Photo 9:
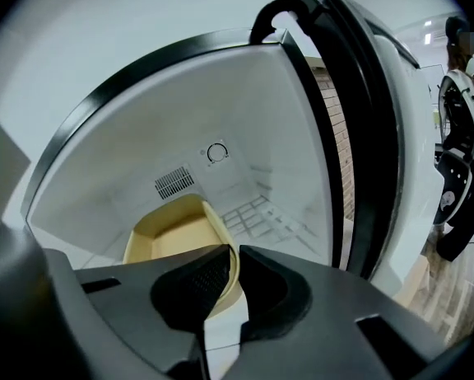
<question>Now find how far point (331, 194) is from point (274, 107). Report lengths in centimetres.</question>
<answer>10.4 cm</answer>
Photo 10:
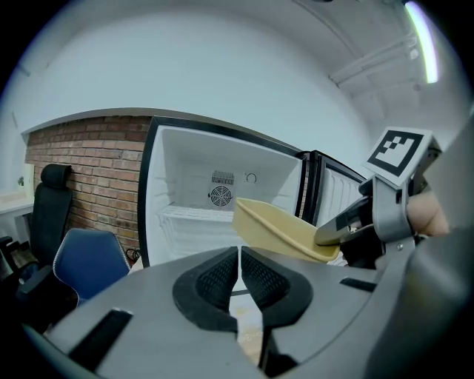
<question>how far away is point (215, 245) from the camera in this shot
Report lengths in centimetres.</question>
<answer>46.6 cm</answer>
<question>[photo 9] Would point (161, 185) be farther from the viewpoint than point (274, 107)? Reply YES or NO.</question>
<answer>YES</answer>
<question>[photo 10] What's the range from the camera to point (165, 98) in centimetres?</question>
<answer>41.2 cm</answer>
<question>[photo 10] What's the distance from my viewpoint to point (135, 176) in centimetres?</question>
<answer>51.4 cm</answer>
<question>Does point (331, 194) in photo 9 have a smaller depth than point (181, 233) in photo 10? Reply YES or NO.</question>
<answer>YES</answer>
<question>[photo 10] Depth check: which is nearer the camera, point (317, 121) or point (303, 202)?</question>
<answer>point (303, 202)</answer>
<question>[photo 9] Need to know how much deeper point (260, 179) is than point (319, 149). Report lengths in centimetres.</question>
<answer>15.8 cm</answer>
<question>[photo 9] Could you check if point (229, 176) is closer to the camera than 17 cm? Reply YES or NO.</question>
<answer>NO</answer>
